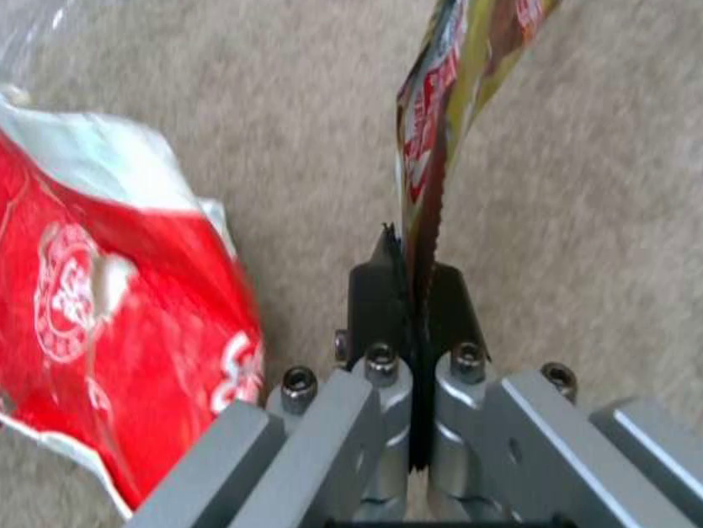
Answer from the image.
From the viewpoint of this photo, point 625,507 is 5.6 cm away.
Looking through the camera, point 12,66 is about 23.9 cm away.
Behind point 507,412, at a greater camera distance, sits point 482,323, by 7.2 cm.
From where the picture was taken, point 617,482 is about 5.9 cm away.
